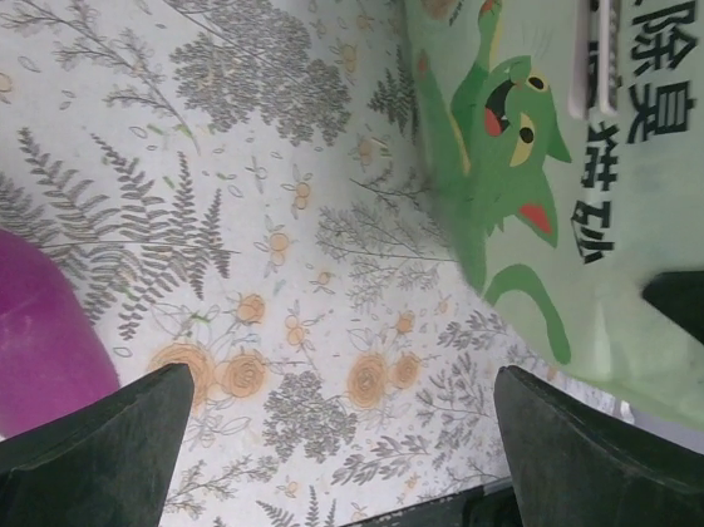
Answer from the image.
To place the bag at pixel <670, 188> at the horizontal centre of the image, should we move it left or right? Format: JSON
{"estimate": "left"}
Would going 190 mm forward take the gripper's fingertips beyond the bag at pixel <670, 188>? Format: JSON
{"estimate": true}
